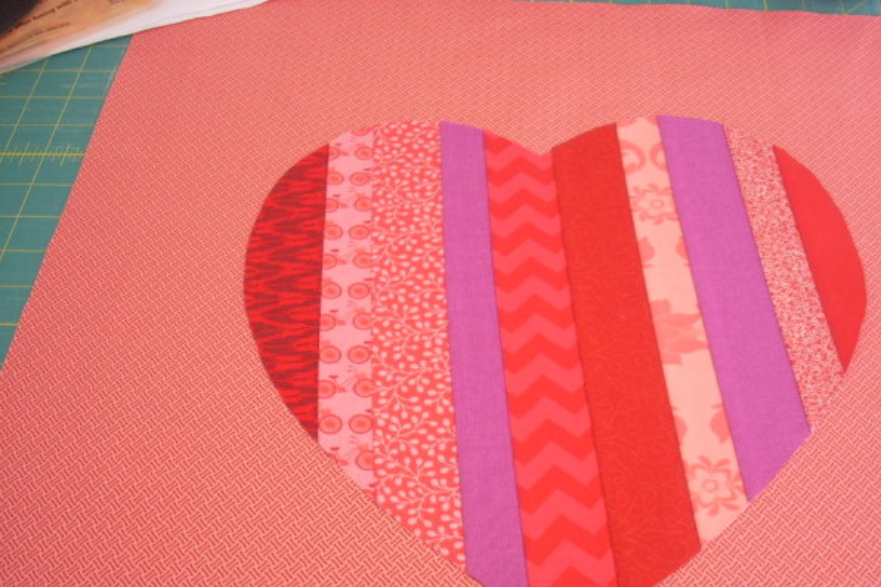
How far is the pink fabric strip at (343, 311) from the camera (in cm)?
57.6
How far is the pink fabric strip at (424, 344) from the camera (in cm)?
56.5
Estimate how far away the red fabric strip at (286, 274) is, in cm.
58.0
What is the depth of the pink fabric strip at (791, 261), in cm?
57.9
